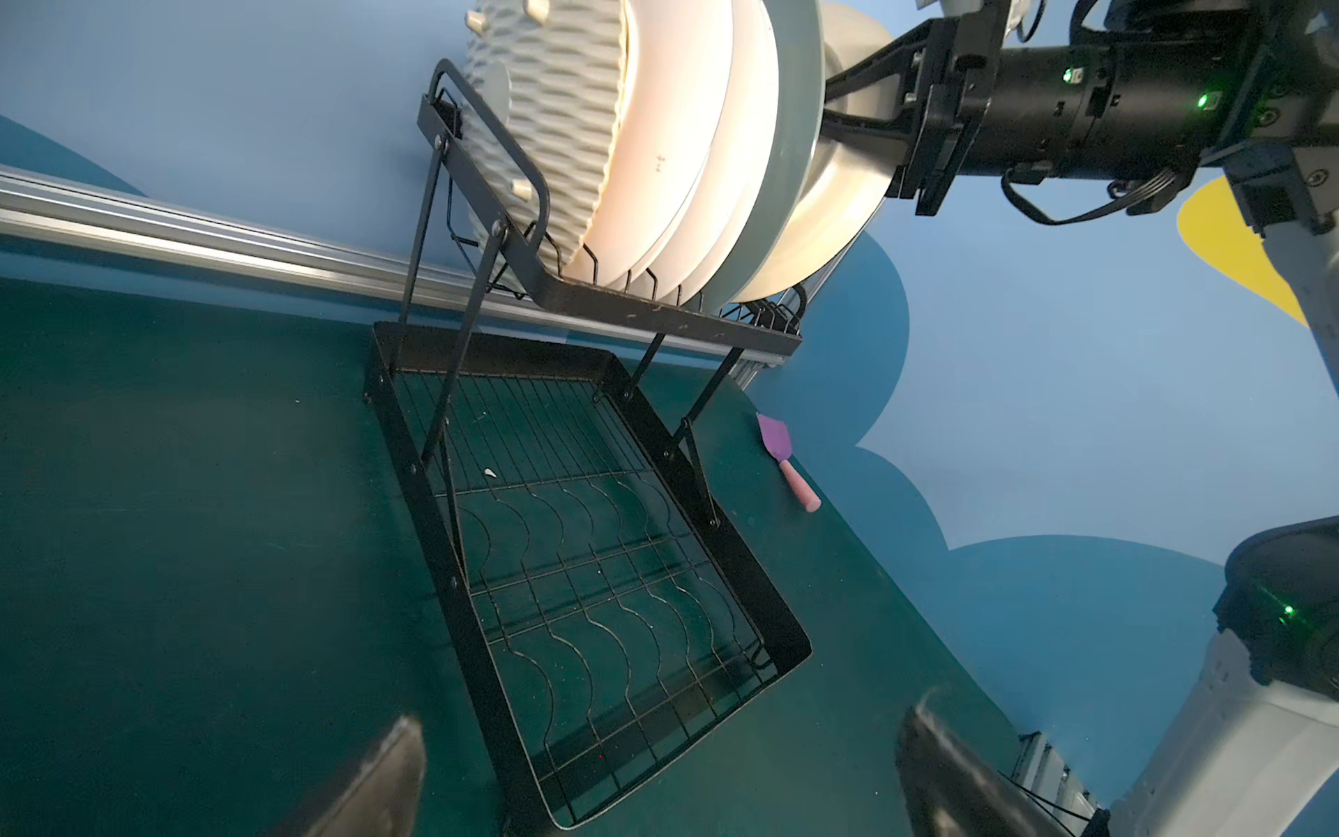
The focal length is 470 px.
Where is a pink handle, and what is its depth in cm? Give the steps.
Position in the image: (802, 489)
Edges: (782, 461), (816, 509)
Apparent span = √((816 - 782)² + (509 - 461)²) = 59 px
Real span ≈ 8.6 cm
Depth = focal length · real span / apparent span = 470 · 8.6 / 59 = 68.5 cm
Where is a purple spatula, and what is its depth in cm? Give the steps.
Position in the image: (774, 428)
Edges: (767, 416), (810, 512)
Apparent span = √((810 - 767)² + (512 - 416)²) = 105 px
Real span ≈ 17.7 cm
Depth = focal length · real span / apparent span = 470 · 17.7 / 105 = 79.2 cm
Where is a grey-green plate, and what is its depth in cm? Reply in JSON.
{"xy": [769, 222], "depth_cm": 27.4}
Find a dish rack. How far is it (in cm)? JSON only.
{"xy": [621, 620], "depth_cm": 42.1}
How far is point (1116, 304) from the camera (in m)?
0.578
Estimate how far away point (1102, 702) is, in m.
0.601
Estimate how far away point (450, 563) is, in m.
0.310
